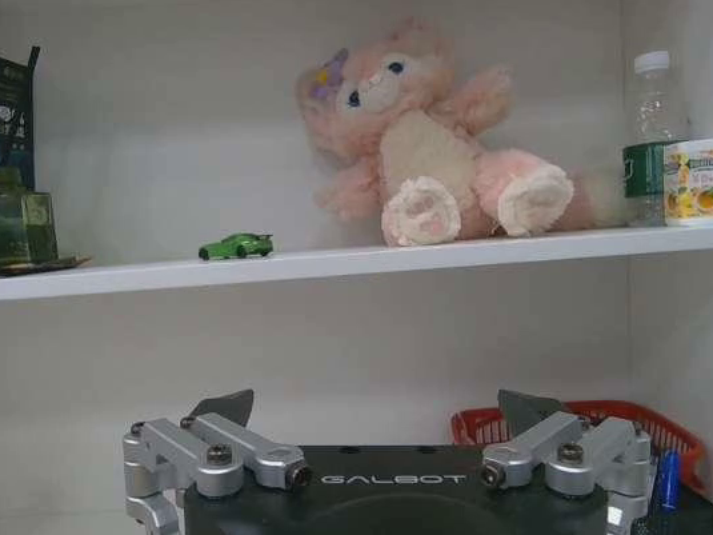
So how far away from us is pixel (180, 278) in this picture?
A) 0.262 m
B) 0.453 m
B
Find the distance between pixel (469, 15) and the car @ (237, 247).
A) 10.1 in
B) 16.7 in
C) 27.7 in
B
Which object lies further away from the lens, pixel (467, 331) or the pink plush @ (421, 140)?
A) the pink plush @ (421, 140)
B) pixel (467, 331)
B
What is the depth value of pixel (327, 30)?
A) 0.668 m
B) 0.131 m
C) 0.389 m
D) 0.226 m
A
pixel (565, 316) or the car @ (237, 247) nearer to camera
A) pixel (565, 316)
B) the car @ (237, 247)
B
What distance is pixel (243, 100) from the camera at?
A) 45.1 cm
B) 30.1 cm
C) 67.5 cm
C
